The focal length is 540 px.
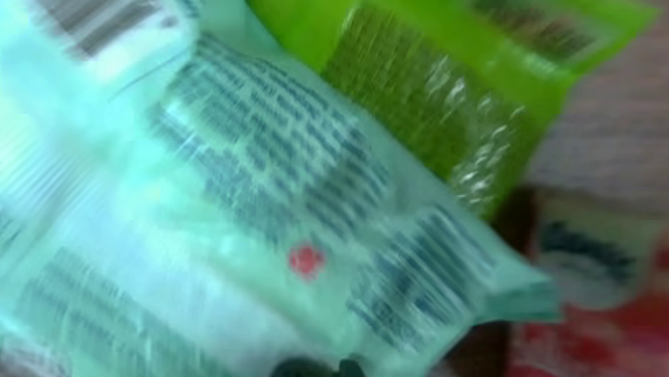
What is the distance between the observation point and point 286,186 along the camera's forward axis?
0.347ft

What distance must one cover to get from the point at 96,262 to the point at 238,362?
34 millimetres

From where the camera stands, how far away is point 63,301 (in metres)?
0.104

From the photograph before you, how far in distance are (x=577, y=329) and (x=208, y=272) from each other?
0.092 meters

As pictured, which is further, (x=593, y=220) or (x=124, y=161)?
(x=593, y=220)

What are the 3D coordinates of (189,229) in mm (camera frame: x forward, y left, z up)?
(104, 28, -8)

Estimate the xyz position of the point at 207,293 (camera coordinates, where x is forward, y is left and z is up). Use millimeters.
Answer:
(104, 25, -21)

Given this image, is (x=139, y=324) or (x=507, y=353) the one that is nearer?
(x=139, y=324)

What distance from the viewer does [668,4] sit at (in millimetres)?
159

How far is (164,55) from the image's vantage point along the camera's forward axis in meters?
0.102

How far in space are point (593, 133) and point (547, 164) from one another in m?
0.018

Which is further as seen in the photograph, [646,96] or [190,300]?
[646,96]

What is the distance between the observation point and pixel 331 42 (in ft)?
0.386

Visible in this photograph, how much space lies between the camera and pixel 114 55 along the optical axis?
0.100 m

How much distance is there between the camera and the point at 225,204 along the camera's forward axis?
10.4 centimetres

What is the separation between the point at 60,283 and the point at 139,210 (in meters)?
0.022

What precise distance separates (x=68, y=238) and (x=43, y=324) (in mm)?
18

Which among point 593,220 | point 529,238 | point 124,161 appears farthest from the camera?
point 529,238

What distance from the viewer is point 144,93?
102 millimetres

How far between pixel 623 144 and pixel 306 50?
104 millimetres

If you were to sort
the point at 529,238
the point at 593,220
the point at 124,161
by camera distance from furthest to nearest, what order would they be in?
the point at 529,238 > the point at 593,220 > the point at 124,161

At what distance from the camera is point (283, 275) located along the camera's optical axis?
104 mm

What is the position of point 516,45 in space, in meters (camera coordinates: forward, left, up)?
(0.122, -0.041, 0.032)
